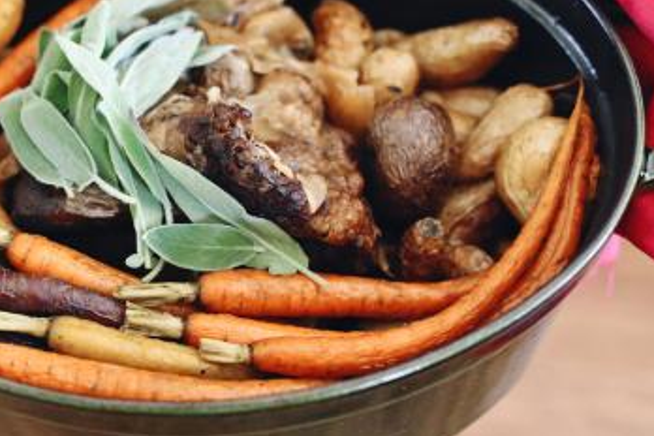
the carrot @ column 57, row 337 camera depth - 581 millimetres
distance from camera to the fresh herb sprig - 623 millimetres
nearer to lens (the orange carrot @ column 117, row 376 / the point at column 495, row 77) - the orange carrot @ column 117, row 376
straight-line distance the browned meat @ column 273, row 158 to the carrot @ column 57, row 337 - 96 millimetres
